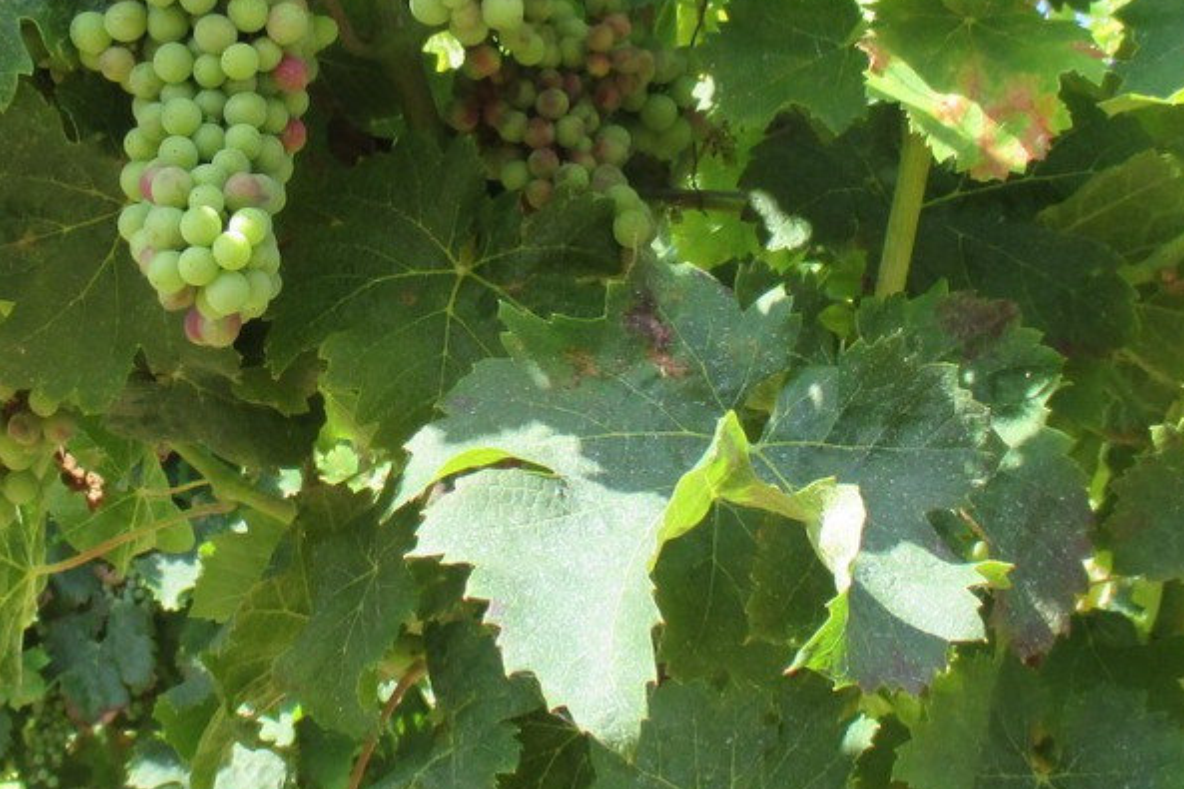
distance between the vine leaf at pixel (592, 478) and the pink-tinged grape at pixel (206, 98) ... 16.3 cm
the vine leaf at pixel (592, 478) distance to camera ... 76.0 cm
